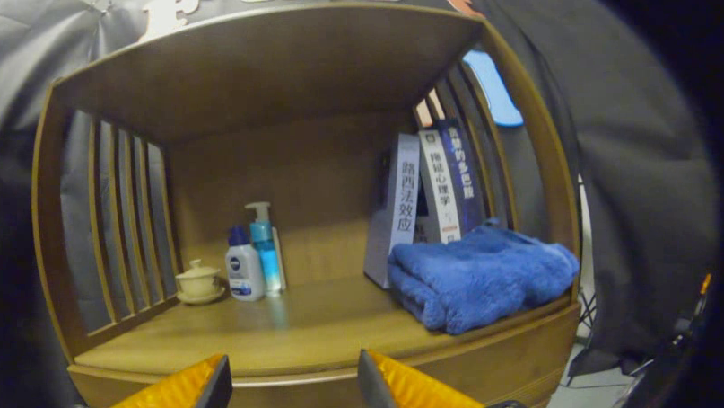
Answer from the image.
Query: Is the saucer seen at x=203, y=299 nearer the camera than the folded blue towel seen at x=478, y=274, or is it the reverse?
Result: The folded blue towel.
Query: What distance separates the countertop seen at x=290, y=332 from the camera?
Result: 26.1 cm.
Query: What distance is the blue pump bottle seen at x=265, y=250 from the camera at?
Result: 45.0 cm.
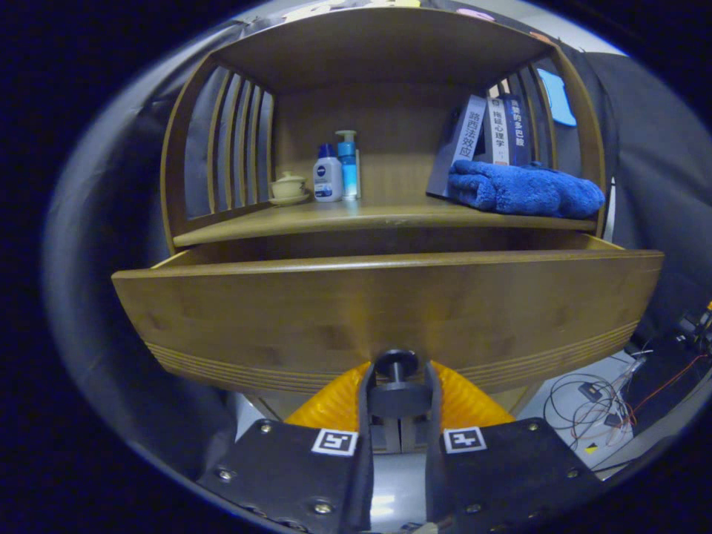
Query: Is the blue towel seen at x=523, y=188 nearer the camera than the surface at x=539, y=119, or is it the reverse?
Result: The blue towel seen at x=523, y=188.
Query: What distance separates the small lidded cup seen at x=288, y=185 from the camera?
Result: 44.8 cm.
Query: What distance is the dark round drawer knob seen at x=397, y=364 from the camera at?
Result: 13.2 cm.
